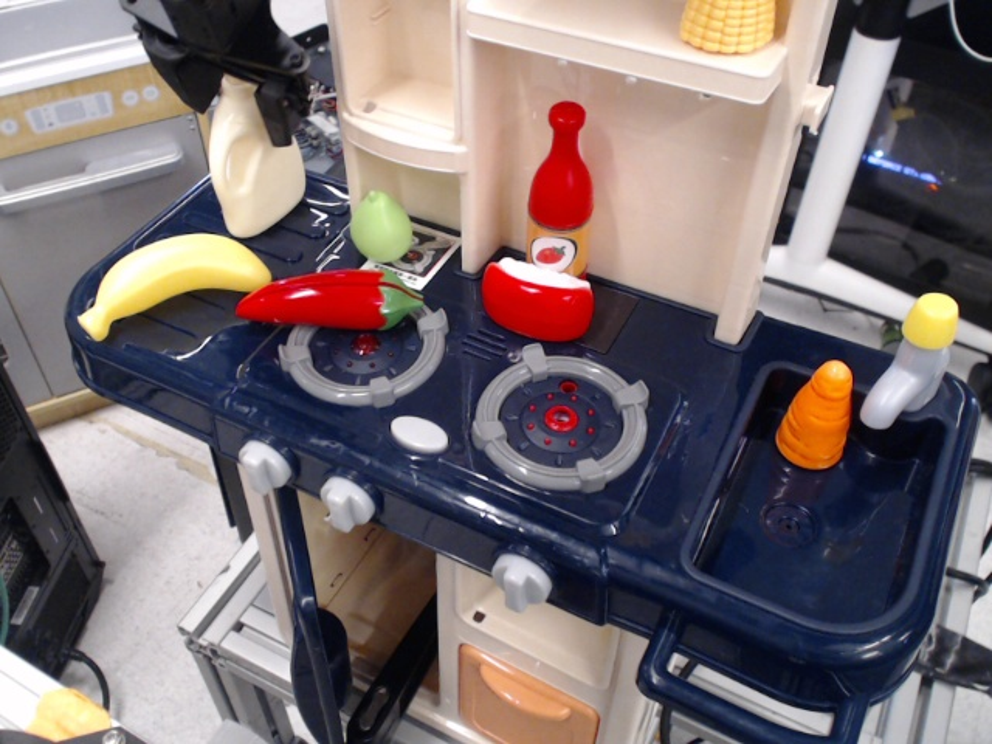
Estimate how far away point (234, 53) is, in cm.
44.0
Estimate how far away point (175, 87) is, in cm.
48.9
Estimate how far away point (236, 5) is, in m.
0.430
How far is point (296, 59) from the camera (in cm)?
43.8
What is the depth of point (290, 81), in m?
0.454
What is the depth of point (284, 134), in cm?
48.0
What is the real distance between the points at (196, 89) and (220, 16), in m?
0.084
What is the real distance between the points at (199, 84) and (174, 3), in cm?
8.4
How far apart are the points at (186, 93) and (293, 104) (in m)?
0.067
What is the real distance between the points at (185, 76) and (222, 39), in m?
0.064
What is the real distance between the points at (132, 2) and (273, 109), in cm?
8.2
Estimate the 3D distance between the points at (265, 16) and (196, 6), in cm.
4.3
